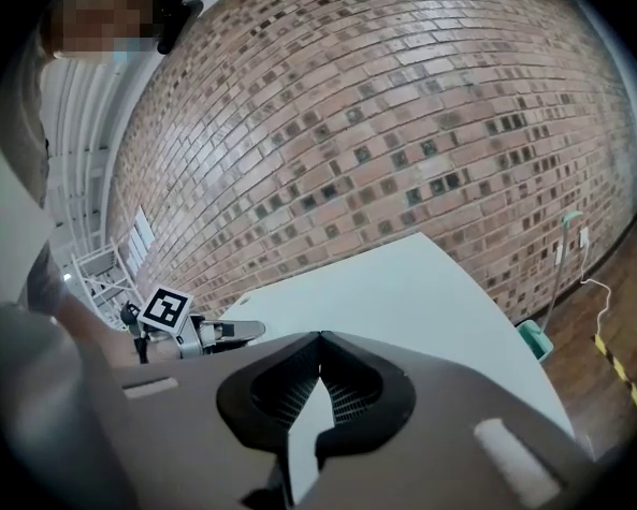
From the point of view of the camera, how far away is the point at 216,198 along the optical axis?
0.613m

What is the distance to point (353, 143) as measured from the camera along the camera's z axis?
0.423 meters

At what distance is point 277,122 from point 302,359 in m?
0.633

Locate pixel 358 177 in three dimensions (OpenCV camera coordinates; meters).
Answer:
(0.122, -0.237, 0.460)

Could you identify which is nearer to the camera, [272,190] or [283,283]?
[272,190]

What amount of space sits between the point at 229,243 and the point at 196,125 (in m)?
0.577

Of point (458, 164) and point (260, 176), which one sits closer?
point (458, 164)

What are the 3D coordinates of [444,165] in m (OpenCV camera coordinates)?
(0.378, -0.268, 0.376)

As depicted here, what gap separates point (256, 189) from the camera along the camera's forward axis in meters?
0.556

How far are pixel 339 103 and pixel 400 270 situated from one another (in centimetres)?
51.2

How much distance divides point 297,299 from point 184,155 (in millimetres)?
851

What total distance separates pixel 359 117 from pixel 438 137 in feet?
0.811

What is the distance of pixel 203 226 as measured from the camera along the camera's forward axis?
691mm

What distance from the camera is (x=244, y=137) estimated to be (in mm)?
488

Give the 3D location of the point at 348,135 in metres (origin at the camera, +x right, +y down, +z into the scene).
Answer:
(0.090, -0.359, 0.418)

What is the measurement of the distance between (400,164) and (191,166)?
86.3cm

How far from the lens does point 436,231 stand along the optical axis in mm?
455

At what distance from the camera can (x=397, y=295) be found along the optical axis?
0.273 m

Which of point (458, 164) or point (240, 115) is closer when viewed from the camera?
point (458, 164)

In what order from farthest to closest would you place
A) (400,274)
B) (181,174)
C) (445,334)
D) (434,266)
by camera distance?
(181,174) → (400,274) → (434,266) → (445,334)

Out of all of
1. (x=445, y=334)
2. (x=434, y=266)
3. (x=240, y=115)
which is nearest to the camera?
(x=445, y=334)

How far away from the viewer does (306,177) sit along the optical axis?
0.498 meters

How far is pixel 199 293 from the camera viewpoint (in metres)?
0.921
